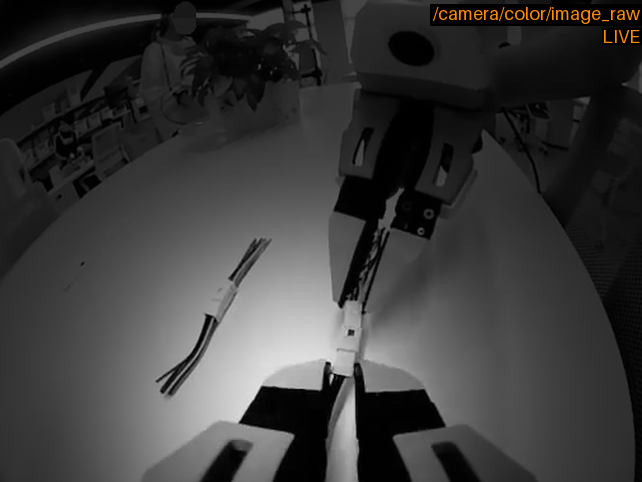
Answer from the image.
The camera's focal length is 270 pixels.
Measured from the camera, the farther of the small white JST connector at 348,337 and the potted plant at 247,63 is the potted plant.
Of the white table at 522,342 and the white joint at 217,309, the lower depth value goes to the white table.
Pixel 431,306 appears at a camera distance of 6 inches.
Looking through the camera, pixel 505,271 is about 7 inches away.
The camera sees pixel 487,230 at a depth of 8 inches.
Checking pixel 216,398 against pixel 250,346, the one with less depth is pixel 216,398.
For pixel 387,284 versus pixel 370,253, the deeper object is pixel 370,253.
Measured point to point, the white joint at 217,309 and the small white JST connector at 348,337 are 4 inches apart.
